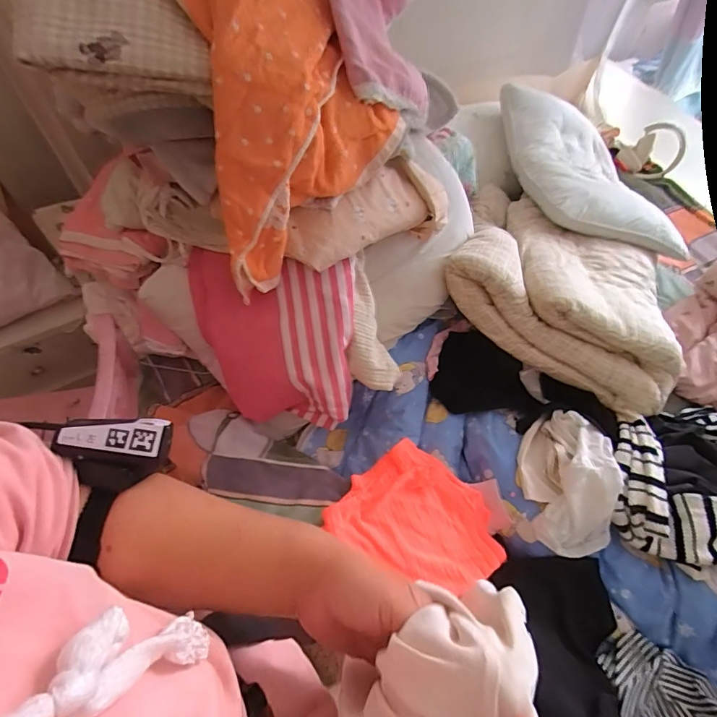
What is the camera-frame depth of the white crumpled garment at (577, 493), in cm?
75.1
